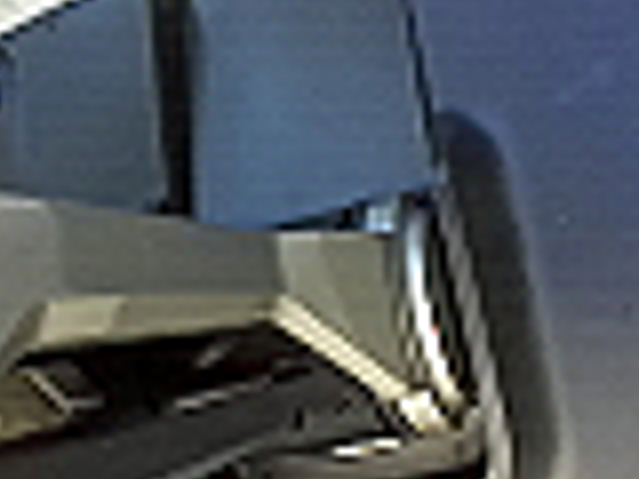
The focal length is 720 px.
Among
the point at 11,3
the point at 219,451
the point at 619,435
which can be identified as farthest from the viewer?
the point at 11,3

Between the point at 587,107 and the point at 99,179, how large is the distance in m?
0.34

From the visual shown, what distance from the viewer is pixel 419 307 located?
315 mm

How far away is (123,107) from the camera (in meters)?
0.53

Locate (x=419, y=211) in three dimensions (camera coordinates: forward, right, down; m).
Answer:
(0.343, 0.048, -0.013)

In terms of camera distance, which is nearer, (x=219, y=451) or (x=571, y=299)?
(x=219, y=451)

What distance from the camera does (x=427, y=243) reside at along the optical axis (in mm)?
336

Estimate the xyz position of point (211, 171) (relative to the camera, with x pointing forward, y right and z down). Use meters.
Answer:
(0.519, -0.075, -0.048)

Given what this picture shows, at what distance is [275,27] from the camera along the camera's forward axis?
0.51 metres

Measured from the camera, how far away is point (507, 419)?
35.2 cm

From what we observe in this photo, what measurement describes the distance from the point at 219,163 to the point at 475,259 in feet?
0.72

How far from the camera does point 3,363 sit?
6.10 inches

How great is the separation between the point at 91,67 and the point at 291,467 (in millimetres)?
327

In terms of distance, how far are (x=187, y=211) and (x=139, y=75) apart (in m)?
0.10

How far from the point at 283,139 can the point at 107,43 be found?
0.522ft

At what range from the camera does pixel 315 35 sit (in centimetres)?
48.8

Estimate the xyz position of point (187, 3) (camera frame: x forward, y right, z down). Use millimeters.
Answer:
(552, -97, -176)

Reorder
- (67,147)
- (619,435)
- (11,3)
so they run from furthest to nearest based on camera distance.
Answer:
(11,3) → (67,147) → (619,435)

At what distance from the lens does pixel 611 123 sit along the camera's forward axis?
36.4cm

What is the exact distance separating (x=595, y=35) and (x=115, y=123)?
0.33 m

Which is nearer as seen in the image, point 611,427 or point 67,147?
point 611,427

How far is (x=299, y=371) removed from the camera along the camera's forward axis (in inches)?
11.61

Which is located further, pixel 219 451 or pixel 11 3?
pixel 11 3
